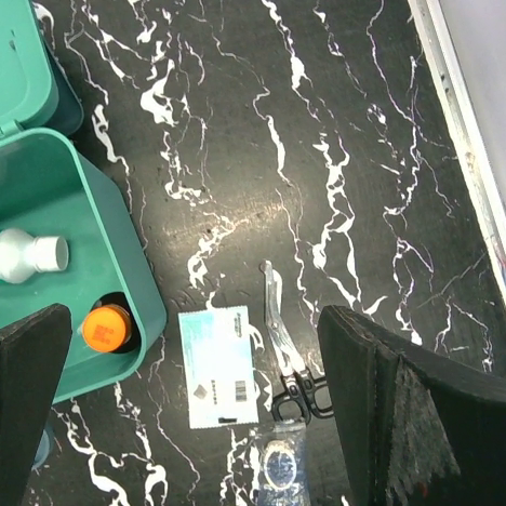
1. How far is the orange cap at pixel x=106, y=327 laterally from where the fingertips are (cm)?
6.1 cm left, roughly.
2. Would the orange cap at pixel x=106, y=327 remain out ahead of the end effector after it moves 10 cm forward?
No.
